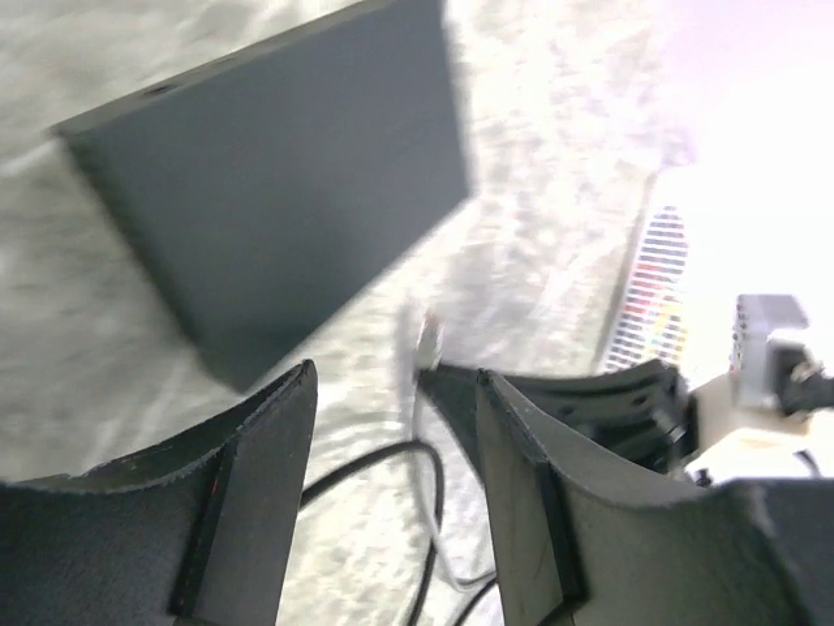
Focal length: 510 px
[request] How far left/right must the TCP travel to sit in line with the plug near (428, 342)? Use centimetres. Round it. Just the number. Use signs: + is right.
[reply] 1
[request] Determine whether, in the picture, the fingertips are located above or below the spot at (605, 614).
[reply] above
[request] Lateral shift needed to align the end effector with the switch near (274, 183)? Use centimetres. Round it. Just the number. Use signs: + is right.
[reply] -4
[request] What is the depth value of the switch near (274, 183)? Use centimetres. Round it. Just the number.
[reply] 17
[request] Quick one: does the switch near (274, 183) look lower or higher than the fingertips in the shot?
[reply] higher
